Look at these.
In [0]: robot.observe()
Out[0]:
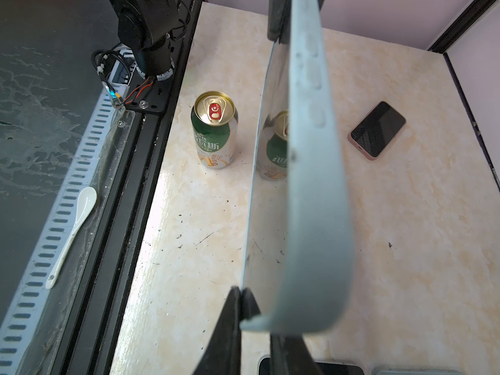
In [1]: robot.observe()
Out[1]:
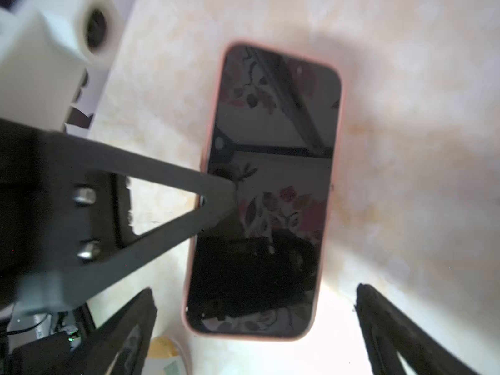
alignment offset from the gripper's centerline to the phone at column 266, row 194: 4 mm to the right / 28 mm up
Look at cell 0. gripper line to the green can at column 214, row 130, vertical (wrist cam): 19 mm up
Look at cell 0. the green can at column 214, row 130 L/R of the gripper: left
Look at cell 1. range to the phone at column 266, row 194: 118 mm
